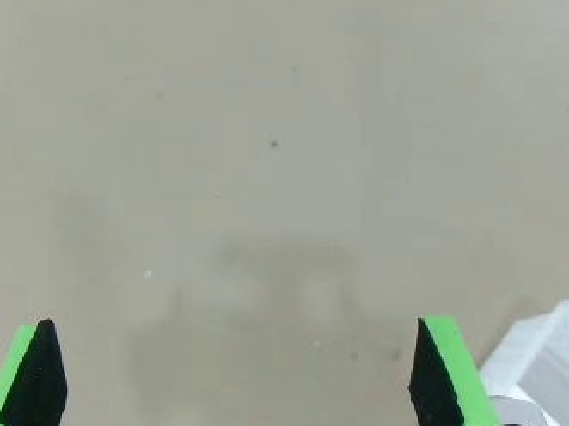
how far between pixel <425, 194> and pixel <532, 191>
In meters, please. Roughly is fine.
~0.08m
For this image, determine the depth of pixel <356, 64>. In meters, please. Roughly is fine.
~0.40m
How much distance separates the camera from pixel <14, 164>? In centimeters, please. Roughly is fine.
~38cm
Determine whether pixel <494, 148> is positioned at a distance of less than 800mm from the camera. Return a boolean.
true
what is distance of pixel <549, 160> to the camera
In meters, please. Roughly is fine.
~0.40m
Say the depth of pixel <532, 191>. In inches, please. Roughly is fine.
~16in
